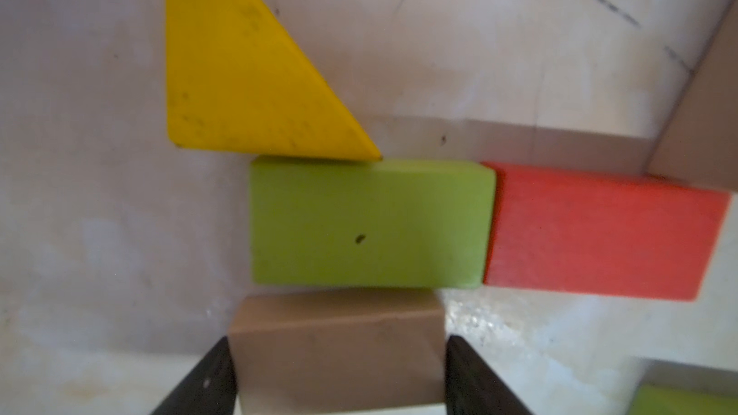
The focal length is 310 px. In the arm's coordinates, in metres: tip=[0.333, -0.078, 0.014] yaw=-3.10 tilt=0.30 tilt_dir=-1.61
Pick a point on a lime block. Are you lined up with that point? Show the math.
Lime block: pixel (369, 222)
Spot straight below the gripper: (339, 354)
Gap right in the picture ≈ 0.007 m
Gap up in the picture ≈ 0.043 m
Picture right, in the arm's axes = (cos(yaw), sin(yaw)) = (cos(-3.10), sin(-3.10)) = (-0.999, -0.042)
Picture up, in the arm's axes = (-sin(yaw), cos(yaw)) = (0.042, -0.999)
Move = gap right × picture right + gap up × picture up = 0.007 × (-0.999, -0.042) + 0.043 × (0.042, -0.999) = (-0.005, -0.043) m
New position = tip + move = (0.333, -0.078) + (-0.005, -0.043) = (0.328, -0.121) m
Length of the move = √((-0.005)² + (-0.043)²) = 0.043 m
Lined up (within 0.02 m)? 0.043 ≥ 0.02, so no
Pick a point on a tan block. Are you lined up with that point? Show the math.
Tan block: pixel (339, 365)
Spot straight below the gripper: (339, 354)
Gap right in the picture ≈ -0.001 m
Gap up in the picture ≈ 0.007 m (measured in the arm's xy plane; from this camera angle, the point appears below the landing spot)
Picture right, in the arm's axes = (cos(yaw), sin(yaw)) = (cos(-3.10), sin(-3.10)) = (-0.999, -0.042)
Picture up, in the arm's axes = (-sin(yaw), cos(yaw)) = (0.042, -0.999)
Move = gap right × picture right + gap up × picture up = -0.001 × (-0.999, -0.042) + 0.007 × (0.042, -0.999) = (0.001, -0.007) m
New position = tip + move = (0.333, -0.078) + (0.001, -0.007) = (0.334, -0.085) m
Length of the move = √(0.001² + (-0.007)²) = 0.007 m
Lined up (within 0.02 m)? 0.007 < 0.02, so yes
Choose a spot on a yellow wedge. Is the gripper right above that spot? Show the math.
Yellow wedge: pixel (246, 66)
Spot straight below the gripper: (339, 354)
Gap right in the picture ≈ -0.017 m
Gap up in the picture ≈ 0.076 m
Picture right, in the arm's axes = (cos(yaw), sin(yaw)) = (cos(-3.10), sin(-3.10)) = (-0.999, -0.042)
Picture up, in the arm's axes = (-sin(yaw), cos(yaw)) = (0.042, -0.999)
Move = gap right × picture right + gap up × picture up = -0.017 × (-0.999, -0.042) + 0.076 × (0.042, -0.999) = (0.020, -0.075) m
New position = tip + move = (0.333, -0.078) + (0.020, -0.075) = (0.353, -0.153) m
Length of the move = √(0.020² + (-0.075)²) = 0.078 m
Lined up (within 0.02 m)? 0.078 ≥ 0.02, so no
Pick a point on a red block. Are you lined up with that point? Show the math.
Red block: pixel (602, 236)
Spot straight below the gripper: (339, 354)
Gap right in the picture ≈ 0.067 m
Gap up in the picture ≈ 0.039 m
Picture right, in the arm's axes = (cos(yaw), sin(yaw)) = (cos(-3.10), sin(-3.10)) = (-0.999, -0.042)
Picture up, in the arm's axes = (-sin(yaw), cos(yaw)) = (0.042, -0.999)
Move = gap right × picture right + gap up × picture up = 0.067 × (-0.999, -0.042) + 0.039 × (0.042, -0.999) = (-0.065, -0.042) m
New position = tip + move = (0.333, -0.078) + (-0.065, -0.042) = (0.268, -0.120) m
Length of the move = √((-0.065)² + (-0.042)²) = 0.077 m
Lined up (within 0.02 m)? 0.077 ≥ 0.02, so no
